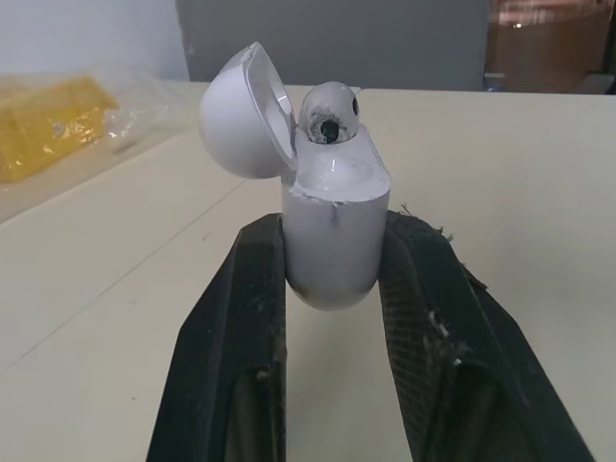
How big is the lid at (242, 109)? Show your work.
Real span ≈ 2.1 cm
Edges: (225, 66), (269, 178)
Apparent span = √((269 - 225)² + (178 - 66)²) = 120 px
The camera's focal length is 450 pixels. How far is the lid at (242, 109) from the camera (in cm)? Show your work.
Depth = focal length × real span / apparent span = 450 × 2.1 / 120 = 7.9 cm
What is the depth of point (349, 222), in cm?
7.7
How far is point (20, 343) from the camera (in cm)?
25.1
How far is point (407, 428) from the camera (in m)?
0.075
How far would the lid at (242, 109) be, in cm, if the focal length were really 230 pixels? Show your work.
Depth = focal length × real span / apparent span = 230 × 2.1 / 120 = 4.0 cm
